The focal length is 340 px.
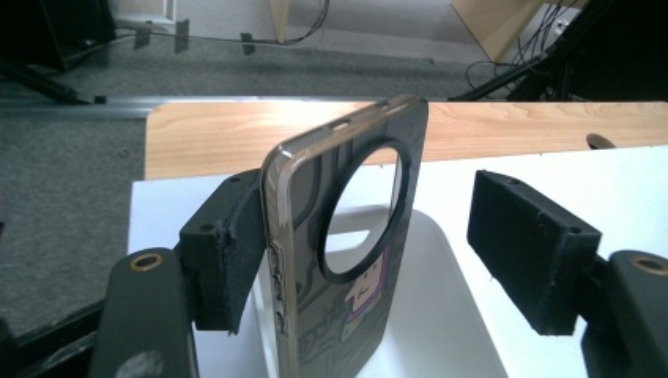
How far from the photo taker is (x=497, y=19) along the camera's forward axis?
5.926 ft

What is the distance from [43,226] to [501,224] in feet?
3.688

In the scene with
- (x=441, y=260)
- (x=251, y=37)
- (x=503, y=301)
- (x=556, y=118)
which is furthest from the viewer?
(x=251, y=37)

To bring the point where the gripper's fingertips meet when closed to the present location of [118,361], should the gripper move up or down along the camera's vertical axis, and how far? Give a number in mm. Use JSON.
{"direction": "down", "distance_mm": 16}

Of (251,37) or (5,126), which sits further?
(251,37)

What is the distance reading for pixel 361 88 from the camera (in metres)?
1.463

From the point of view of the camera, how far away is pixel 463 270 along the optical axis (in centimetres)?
16.1

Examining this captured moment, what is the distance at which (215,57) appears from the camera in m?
1.376

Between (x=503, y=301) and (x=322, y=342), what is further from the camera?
(x=503, y=301)

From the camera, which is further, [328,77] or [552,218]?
[328,77]

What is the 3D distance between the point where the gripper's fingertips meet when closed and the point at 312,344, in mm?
57

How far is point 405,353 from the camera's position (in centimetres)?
21.3

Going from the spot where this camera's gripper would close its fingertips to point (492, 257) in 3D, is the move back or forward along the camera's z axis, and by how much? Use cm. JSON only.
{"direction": "back", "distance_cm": 1.8}

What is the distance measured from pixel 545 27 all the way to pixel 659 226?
177.9 centimetres

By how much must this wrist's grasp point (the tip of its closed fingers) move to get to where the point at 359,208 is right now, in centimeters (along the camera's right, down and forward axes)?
(0.3, 0.2, 5.3)

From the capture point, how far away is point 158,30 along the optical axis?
138.7cm

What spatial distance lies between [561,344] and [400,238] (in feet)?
0.671

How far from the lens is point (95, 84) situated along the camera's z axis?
3.827ft

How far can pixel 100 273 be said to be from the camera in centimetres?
84.8

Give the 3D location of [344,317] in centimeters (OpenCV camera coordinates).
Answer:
(0.4, 5.4, 14.3)

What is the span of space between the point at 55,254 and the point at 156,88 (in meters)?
0.644

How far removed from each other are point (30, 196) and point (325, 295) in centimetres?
113.7

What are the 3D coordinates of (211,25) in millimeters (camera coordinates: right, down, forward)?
(-532, -712, 1483)

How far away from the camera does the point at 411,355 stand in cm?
20.6

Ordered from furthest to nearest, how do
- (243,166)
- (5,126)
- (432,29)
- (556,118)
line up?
1. (432,29)
2. (5,126)
3. (556,118)
4. (243,166)

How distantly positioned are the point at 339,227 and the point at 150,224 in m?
0.149

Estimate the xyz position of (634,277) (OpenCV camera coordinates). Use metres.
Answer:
(0.054, 0.016, 0.061)
